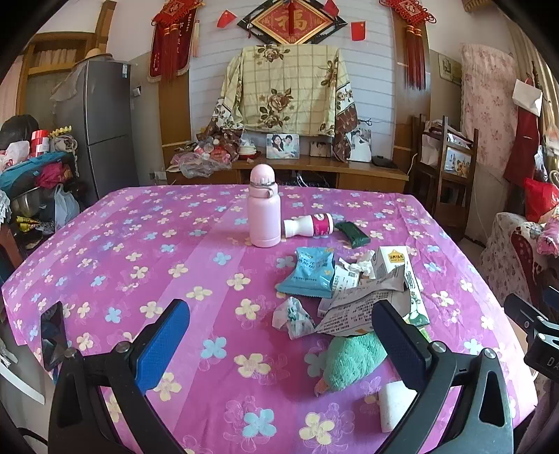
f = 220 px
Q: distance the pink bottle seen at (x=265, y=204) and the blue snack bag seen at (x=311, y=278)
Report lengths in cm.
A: Approximately 17.1 cm
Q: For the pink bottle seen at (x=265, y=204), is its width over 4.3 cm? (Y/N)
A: Y
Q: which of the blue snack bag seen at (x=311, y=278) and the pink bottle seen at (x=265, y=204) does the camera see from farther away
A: The pink bottle
